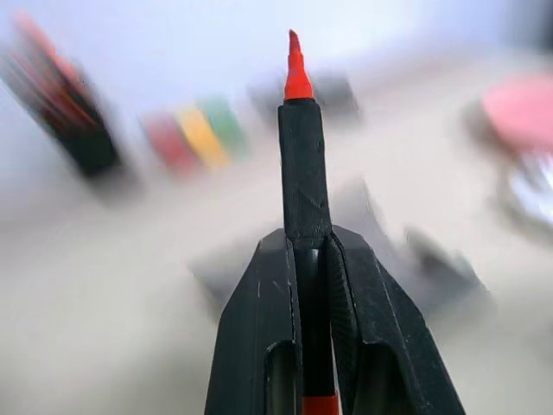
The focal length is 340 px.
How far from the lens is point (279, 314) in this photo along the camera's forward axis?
0.063 meters

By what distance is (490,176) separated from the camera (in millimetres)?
347

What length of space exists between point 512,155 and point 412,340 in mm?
396

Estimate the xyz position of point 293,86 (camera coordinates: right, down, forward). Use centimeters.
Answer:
(0.5, -4.0, 11.0)

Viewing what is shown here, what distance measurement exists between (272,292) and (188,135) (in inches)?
18.15

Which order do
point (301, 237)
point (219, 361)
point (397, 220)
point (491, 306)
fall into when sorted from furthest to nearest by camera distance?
point (397, 220) → point (491, 306) → point (301, 237) → point (219, 361)

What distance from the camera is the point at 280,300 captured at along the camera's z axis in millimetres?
66

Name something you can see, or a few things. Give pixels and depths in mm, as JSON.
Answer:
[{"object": "red marker", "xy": [300, 165], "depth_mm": 100}]

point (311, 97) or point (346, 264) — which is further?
point (311, 97)

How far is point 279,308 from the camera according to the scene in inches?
2.53

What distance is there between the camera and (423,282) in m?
0.255

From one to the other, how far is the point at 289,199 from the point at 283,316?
42 millimetres

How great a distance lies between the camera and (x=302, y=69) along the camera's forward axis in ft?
0.378

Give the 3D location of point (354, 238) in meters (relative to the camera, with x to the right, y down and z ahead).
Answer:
(0.020, 0.008, 0.089)

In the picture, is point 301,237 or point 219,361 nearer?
point 219,361

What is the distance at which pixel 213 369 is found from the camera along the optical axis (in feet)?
0.191

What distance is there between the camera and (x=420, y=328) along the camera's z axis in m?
0.063

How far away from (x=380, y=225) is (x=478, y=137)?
0.672ft
